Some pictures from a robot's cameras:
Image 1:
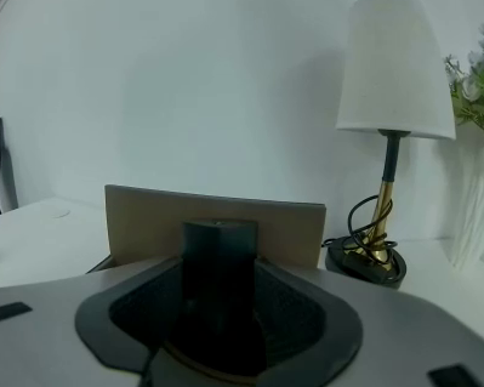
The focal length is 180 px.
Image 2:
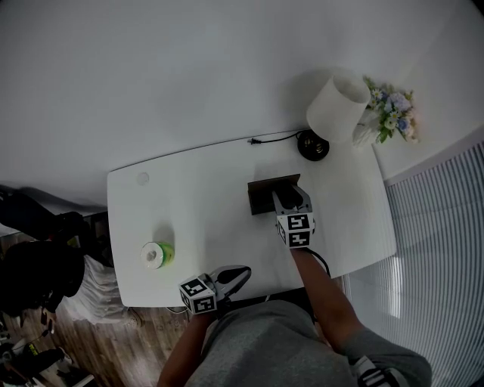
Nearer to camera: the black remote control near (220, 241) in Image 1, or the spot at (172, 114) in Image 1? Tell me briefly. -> Going with the black remote control near (220, 241) in Image 1.
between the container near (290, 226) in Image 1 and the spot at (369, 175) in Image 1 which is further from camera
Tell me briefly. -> The spot at (369, 175) in Image 1, it's more distant.
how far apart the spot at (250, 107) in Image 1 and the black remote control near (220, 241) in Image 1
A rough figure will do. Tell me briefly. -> ~11 in
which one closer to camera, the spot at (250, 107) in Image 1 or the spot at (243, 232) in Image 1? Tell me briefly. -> That's the spot at (243, 232) in Image 1.
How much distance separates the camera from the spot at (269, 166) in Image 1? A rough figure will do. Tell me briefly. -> Its depth is about 13 in.
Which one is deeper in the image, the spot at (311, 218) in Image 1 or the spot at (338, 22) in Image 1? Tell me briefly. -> The spot at (338, 22) in Image 1, I'd say.
